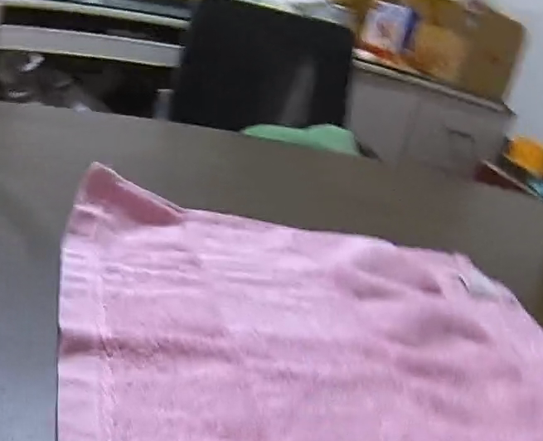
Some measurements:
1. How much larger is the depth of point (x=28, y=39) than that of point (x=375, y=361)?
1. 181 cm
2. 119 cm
2.
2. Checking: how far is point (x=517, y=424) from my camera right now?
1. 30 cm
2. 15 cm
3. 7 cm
1.
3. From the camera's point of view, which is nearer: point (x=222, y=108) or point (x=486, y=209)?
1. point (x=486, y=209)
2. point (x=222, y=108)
1.
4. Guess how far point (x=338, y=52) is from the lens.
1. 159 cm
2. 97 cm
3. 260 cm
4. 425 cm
1.
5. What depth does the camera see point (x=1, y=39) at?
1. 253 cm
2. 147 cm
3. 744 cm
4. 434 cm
2.
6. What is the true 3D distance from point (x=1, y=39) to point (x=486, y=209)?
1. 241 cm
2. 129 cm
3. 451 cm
2.
